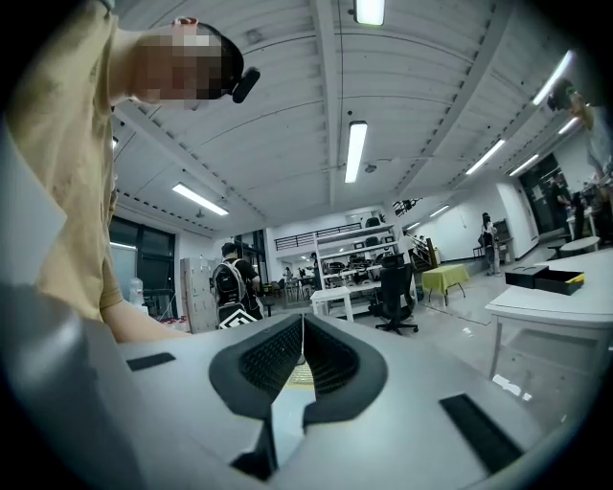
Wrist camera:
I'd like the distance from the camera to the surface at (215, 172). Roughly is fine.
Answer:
Approximately 214 centimetres.
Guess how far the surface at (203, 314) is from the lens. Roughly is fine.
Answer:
The camera is 302 centimetres from the surface at (203, 314).
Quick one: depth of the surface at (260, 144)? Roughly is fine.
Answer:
That's 181 centimetres.
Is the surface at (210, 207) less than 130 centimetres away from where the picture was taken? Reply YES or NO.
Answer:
NO
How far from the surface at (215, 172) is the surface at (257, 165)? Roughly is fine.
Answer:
76 centimetres
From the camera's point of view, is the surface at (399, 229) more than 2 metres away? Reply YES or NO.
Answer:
YES
